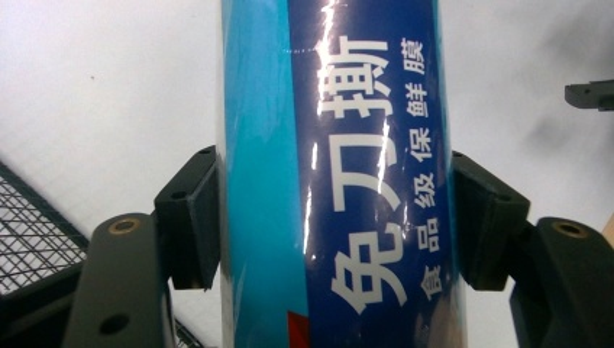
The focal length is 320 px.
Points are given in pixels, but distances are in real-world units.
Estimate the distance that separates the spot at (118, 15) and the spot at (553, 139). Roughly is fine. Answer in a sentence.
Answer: From the spot at (118, 15) to the spot at (553, 139) it is 361 millimetres.
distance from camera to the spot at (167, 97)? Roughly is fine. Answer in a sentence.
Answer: The z-distance from the camera to the spot at (167, 97) is 241 millimetres.
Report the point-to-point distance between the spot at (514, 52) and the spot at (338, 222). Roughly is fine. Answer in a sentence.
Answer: The 3D distance between the spot at (514, 52) and the spot at (338, 222) comes to 275 millimetres.
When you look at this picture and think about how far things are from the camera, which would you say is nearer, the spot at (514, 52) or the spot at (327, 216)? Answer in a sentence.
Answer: Measured from the camera, the closer of the spot at (514, 52) and the spot at (327, 216) is the spot at (327, 216).
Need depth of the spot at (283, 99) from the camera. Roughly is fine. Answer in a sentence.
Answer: The depth at the spot at (283, 99) is 71 millimetres.
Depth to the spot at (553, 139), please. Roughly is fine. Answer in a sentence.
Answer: From where the picture was taken, the spot at (553, 139) is about 243 millimetres away.
